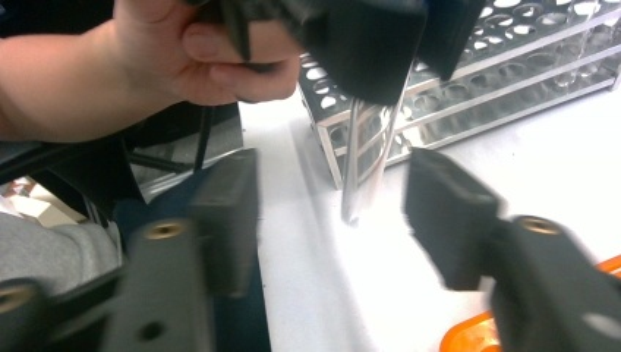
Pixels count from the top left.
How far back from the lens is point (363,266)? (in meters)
It's about 0.215 m away.
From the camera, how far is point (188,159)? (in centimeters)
Looks like 142.7 cm.
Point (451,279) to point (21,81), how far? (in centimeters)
~35.3 cm
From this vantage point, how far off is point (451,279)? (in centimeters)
Approximately 8.4 cm.
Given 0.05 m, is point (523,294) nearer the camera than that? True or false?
False
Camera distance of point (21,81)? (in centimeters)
That's 26.8 cm.
